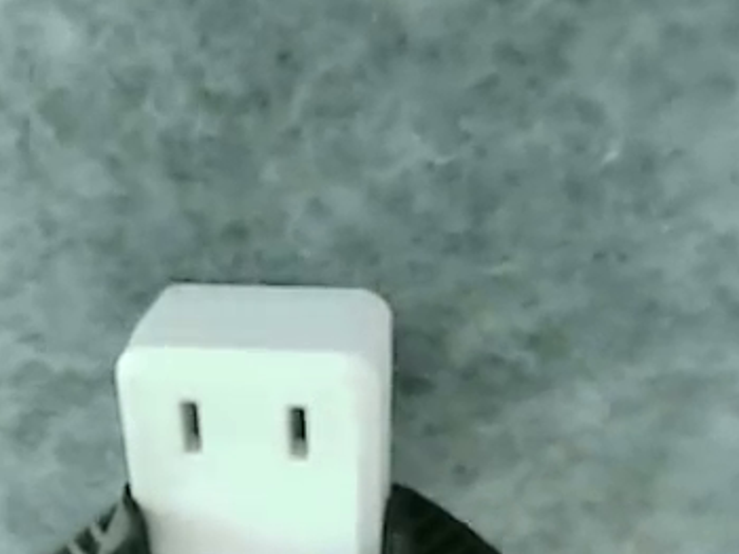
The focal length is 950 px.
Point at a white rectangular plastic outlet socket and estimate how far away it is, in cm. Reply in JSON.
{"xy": [254, 390], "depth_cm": 10.4}
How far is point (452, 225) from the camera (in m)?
0.117
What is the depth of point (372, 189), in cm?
11.5
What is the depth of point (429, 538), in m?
0.109
